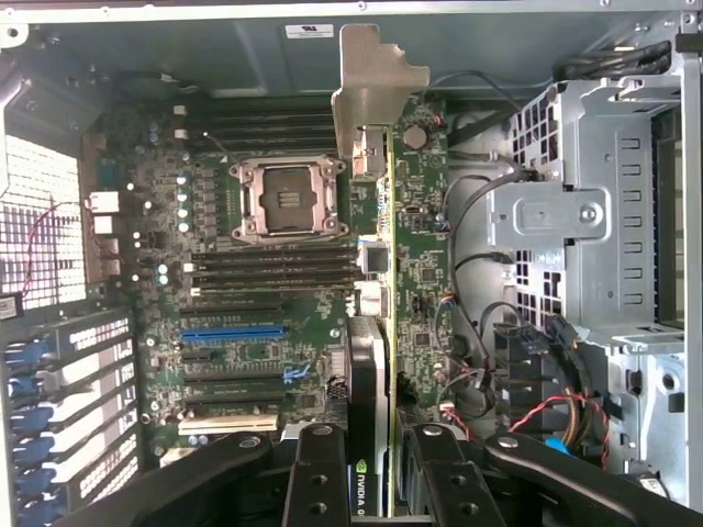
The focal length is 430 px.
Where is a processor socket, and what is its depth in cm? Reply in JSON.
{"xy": [287, 192], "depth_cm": 38.0}
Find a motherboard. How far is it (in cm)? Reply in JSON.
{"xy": [243, 271], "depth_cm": 38.1}
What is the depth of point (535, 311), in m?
0.365
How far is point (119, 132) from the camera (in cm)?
37.5
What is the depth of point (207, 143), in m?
0.376
